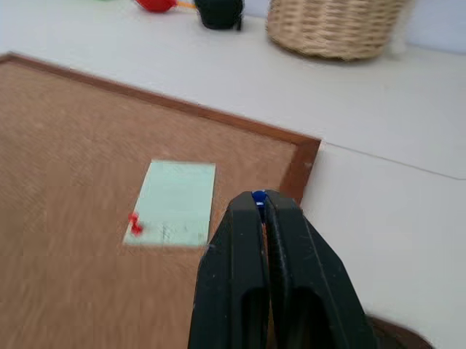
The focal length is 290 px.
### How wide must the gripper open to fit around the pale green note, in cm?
4.9

